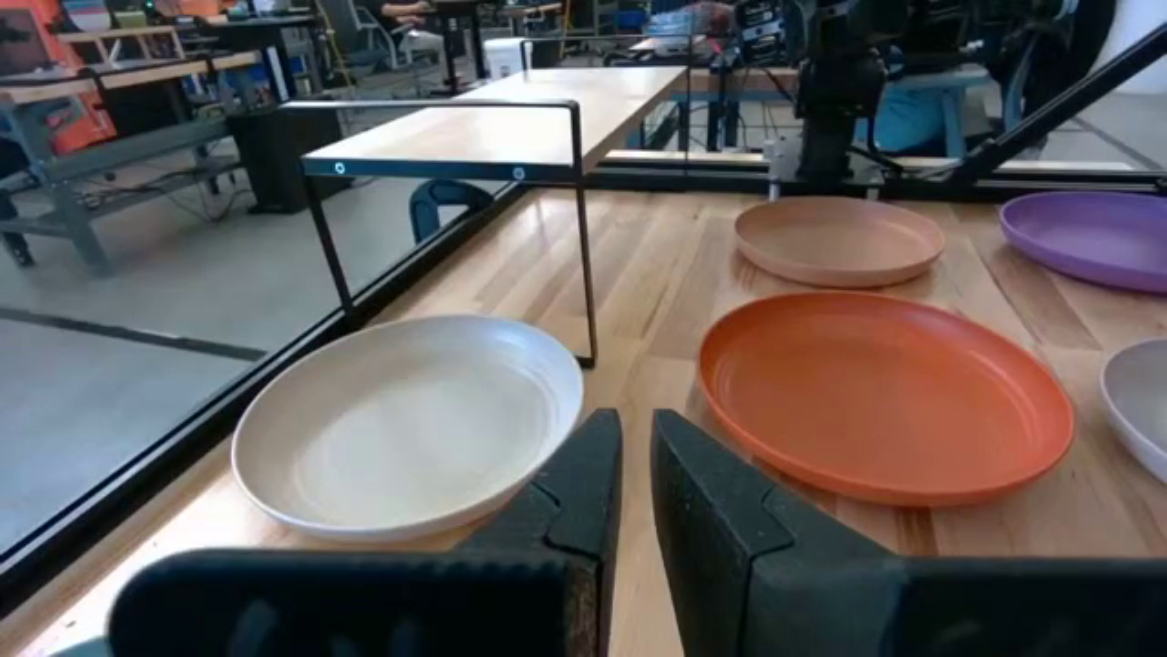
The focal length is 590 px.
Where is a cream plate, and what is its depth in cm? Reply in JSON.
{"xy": [403, 424], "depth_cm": 37.7}
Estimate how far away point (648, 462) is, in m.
0.336
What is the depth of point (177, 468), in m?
0.346
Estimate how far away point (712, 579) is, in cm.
7.1
